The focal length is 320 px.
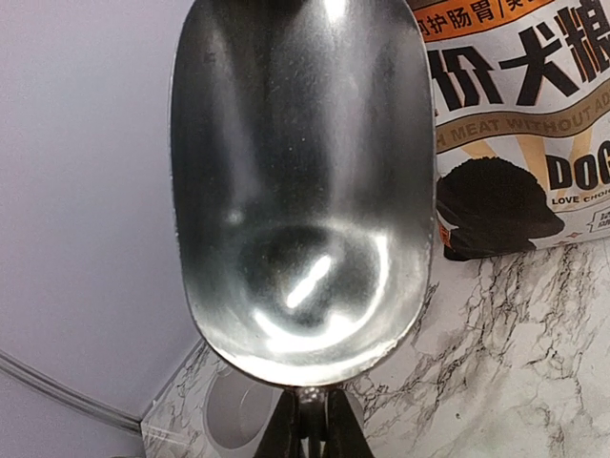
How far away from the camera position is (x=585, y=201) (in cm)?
15.9

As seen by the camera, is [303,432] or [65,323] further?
[65,323]

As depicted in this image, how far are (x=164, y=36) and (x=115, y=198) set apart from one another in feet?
0.929

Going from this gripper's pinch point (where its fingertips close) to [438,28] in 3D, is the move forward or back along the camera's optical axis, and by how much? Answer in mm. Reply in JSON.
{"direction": "forward", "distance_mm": 36}

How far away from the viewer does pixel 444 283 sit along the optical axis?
323 mm

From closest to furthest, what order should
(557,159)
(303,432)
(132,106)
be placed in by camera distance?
(303,432), (557,159), (132,106)

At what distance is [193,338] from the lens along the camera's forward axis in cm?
59.6

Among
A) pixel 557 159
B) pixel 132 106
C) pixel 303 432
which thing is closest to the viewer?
pixel 303 432

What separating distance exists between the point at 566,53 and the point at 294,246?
0.160 meters

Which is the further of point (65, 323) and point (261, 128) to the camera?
point (65, 323)

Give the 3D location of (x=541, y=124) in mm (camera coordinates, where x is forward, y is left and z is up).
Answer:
(137, -125, 60)

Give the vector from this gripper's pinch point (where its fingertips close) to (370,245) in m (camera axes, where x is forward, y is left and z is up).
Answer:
(0.004, -0.017, 0.050)

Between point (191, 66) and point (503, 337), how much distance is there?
0.992 ft

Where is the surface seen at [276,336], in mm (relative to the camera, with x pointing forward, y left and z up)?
(89, 10, -29)

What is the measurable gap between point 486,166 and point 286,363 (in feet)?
0.575

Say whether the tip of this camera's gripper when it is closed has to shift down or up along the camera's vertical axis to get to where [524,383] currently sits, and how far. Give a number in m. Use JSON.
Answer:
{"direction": "down", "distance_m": 0.070}

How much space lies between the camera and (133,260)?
504 mm

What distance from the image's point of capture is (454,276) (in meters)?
0.320

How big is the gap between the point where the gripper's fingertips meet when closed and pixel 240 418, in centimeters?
35.6

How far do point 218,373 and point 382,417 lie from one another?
0.759ft

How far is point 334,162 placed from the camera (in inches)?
3.68

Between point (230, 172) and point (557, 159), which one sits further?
point (557, 159)

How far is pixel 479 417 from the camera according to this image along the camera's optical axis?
21.7 centimetres

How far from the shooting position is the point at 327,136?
0.302 feet

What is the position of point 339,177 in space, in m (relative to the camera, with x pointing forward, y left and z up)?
(0.094, -0.009, 0.017)

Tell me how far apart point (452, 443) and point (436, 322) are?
123mm

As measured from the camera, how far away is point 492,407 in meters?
0.215
